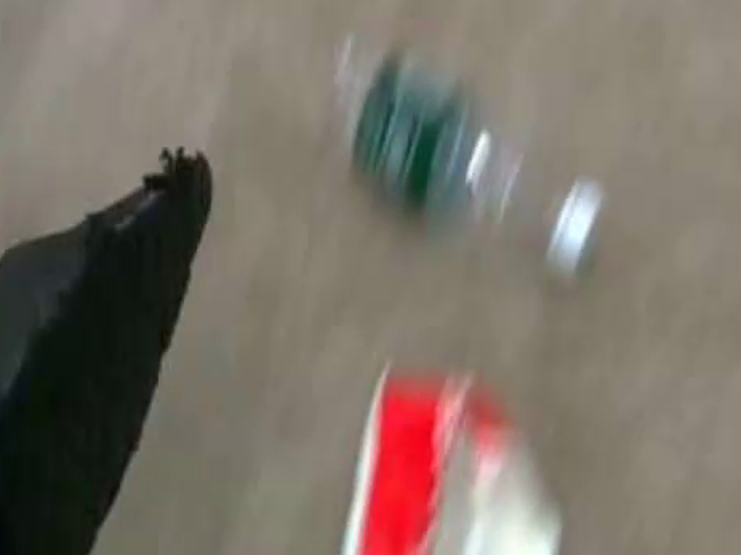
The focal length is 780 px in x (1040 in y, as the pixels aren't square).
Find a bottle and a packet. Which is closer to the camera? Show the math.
Bottle: pixel (420, 139), depth ≈ 44.9 cm
Packet: pixel (434, 539), depth ≈ 35.6 cm
Comparison: 35.6 < 44.9
Closer: packet
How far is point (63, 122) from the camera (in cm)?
54.8
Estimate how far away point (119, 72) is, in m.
0.570
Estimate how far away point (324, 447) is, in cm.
40.8
